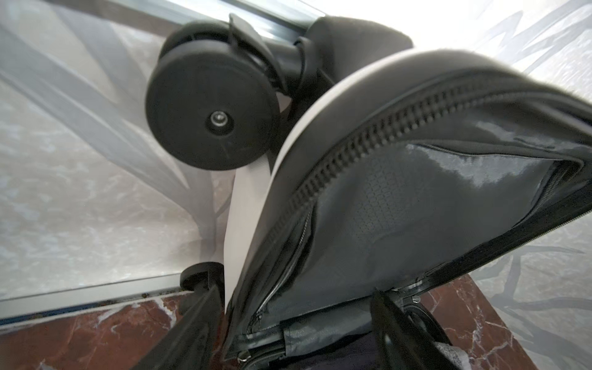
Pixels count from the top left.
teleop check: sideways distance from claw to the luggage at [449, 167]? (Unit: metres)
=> right 0.092 m
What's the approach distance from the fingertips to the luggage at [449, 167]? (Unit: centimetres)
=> 5.0 cm
